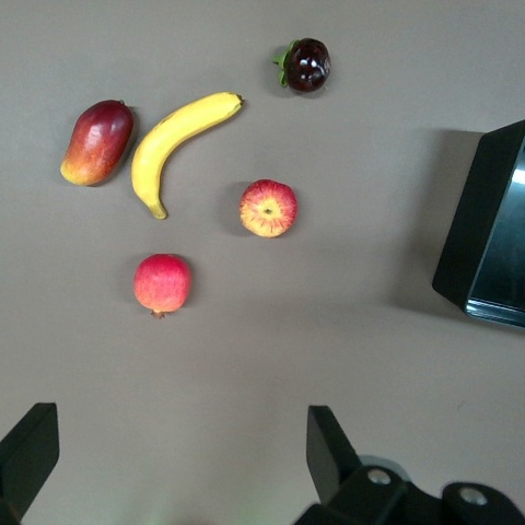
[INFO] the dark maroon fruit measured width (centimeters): 6.0
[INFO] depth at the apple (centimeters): 52.7
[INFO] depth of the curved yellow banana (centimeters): 54.5
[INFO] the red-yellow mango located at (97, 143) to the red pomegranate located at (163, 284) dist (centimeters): 19.5
